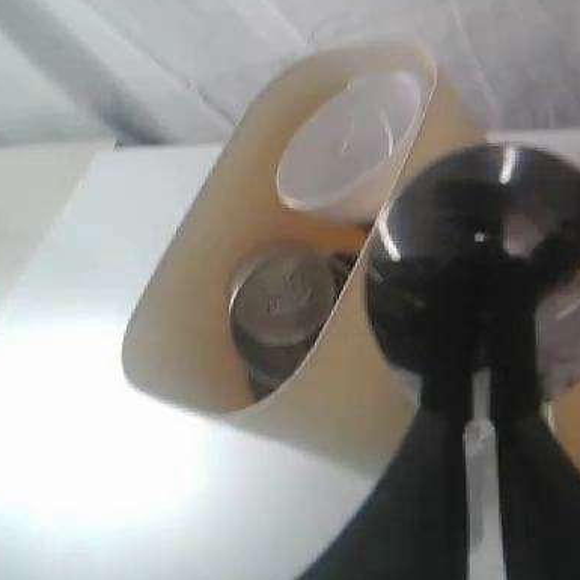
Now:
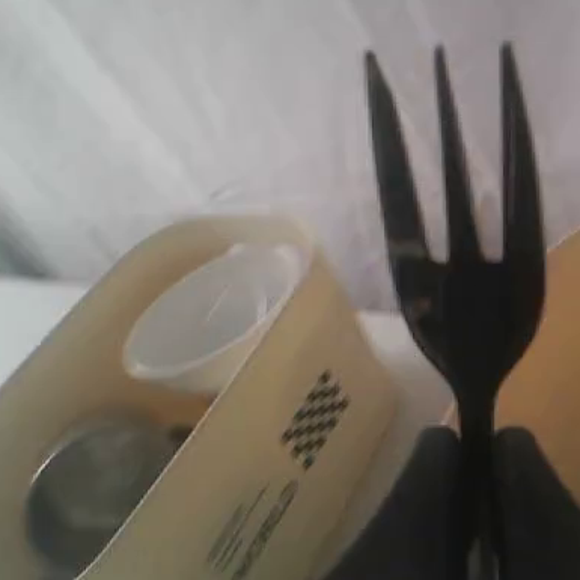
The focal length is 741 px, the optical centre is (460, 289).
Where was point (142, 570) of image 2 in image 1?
[343, 369]
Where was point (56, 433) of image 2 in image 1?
[231, 269]
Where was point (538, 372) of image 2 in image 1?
out of view
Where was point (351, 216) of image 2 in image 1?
[457, 35]
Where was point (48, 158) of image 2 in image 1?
[150, 19]
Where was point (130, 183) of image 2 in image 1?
[231, 33]
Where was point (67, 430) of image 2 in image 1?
[239, 265]
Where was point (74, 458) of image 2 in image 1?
[252, 289]
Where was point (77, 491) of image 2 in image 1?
[261, 317]
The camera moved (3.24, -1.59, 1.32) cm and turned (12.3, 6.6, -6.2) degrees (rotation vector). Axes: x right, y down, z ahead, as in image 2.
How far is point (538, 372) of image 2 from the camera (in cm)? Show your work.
Match in image 1: out of view, so can't triangulate
Depth ≈ 35.2 cm
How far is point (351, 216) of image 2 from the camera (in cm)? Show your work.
Match in image 1: (457, 35)
Lens distortion: small
With the camera's turn undone = (457, 35) rotated by (-12.3, -6.6, 6.2) degrees = (391, 199)
Shift in x = 391 − 351 = 40 px
Pixels from centre = 391 − 460 = -69 px
Depth = (focal length × move right − pixels from centre × move ahead) / shift = (741 × 3.24 − (-69) × 1.32) / 40 = (2400.84 − (-91.08)) / 40 = 2491.92 / 40 = 62.3 cm
